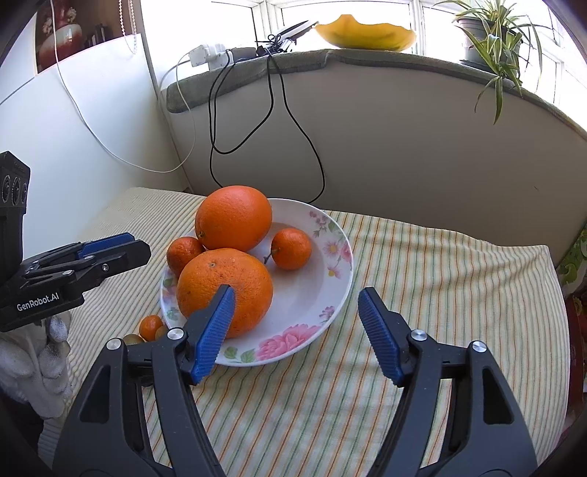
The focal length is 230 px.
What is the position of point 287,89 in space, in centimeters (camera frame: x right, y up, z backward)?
(-1.3, 25.5, -34.5)

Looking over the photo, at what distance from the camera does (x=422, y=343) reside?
0.065 m

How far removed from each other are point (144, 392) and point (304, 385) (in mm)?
145

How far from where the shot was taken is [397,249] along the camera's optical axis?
214 mm

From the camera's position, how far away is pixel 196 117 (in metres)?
0.443

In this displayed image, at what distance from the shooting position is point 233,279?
0.143 meters

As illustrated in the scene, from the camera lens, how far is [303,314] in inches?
6.41

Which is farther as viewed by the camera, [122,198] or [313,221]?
[122,198]

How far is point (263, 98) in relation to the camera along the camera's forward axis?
1.213ft

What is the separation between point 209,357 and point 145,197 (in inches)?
16.57

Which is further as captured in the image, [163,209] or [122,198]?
[122,198]

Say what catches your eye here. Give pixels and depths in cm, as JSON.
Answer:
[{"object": "small mandarin", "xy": [150, 326], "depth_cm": 16.4}, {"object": "floral plate", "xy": [322, 279], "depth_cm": 18.3}]

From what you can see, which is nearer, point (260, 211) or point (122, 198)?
point (260, 211)

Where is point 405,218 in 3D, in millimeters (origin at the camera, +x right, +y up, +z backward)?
(236, 29, -443)

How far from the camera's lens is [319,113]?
361mm

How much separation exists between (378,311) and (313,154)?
38.5 cm

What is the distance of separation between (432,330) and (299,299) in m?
0.118

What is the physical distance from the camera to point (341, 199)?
0.475 m
